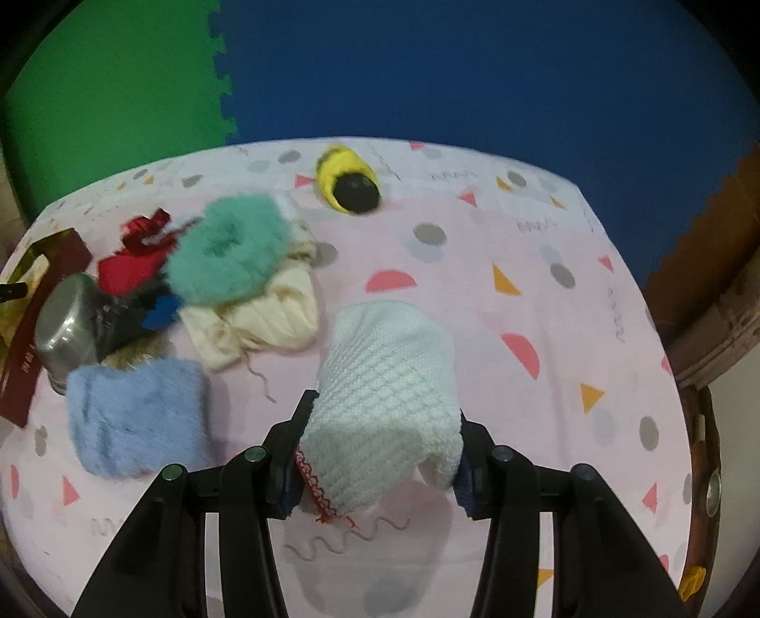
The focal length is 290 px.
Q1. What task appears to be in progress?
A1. Handling a white cloth with two grippers.

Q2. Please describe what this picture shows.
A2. Two black gripper arms hold a white textured cloth above a table covered with a pale, shape-patterned tablecloth, with assorted fabrics and other objects gathered on the left.

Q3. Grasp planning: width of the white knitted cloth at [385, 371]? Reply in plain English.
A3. 4.9 centimeters or so.

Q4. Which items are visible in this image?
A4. A white textured cloth, a light blue cloth, a fluffy teal item, cream fabric, red items, a metallic container, a yellow-and-black object, a dark red box and a patterned tablecloth are visible.

